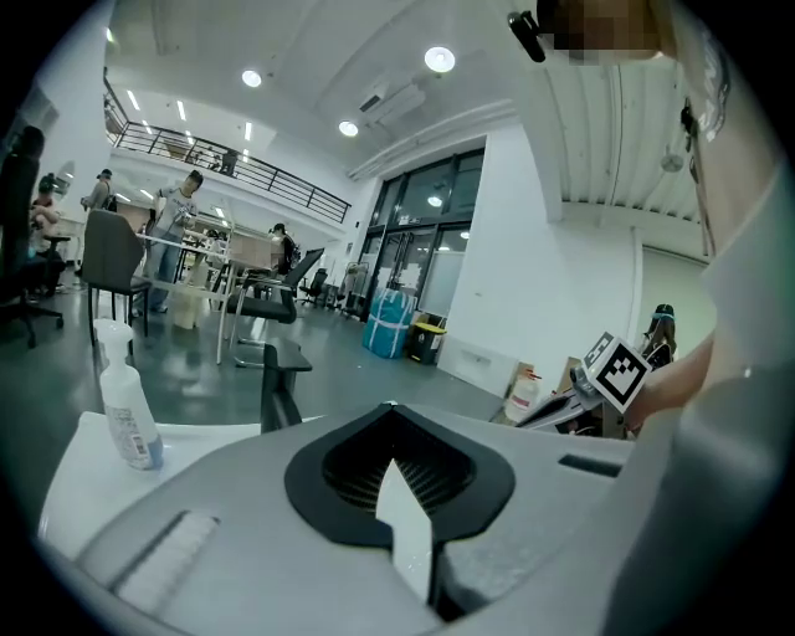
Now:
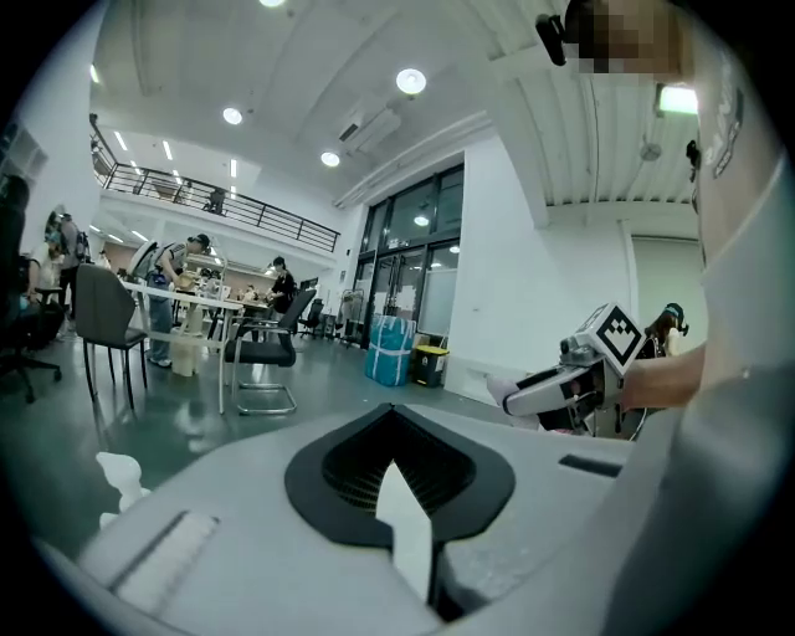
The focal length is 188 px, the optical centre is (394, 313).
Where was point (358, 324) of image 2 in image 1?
[360, 297]
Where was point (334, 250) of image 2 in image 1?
[343, 221]
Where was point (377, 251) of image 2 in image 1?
[386, 226]
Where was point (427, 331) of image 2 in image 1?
[428, 310]
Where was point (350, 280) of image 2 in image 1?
[357, 252]
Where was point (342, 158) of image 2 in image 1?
[360, 129]
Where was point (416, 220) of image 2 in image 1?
[430, 200]
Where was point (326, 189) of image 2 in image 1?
[341, 159]
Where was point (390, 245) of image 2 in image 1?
[400, 221]
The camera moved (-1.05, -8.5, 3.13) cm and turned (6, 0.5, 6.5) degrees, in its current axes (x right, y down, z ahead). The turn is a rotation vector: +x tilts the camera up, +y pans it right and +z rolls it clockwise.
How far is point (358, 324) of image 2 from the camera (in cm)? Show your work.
In image 1: (360, 297)
Lens distortion: small
Without the rotation = (360, 297) rotated by (-6, -0.5, -6.5) degrees = (358, 321)
Parallax in y = 321 - 324 = -3 px, too small to triangulate
Depth ~ 527.3 cm
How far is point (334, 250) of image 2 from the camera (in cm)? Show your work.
In image 1: (343, 221)
Lens distortion: small
Without the rotation = (343, 221) rotated by (-6, -0.5, -6.5) degrees = (335, 250)
Parallax in x = 335 - 334 = 1 px, too small to triangulate
Depth ~ 639.6 cm
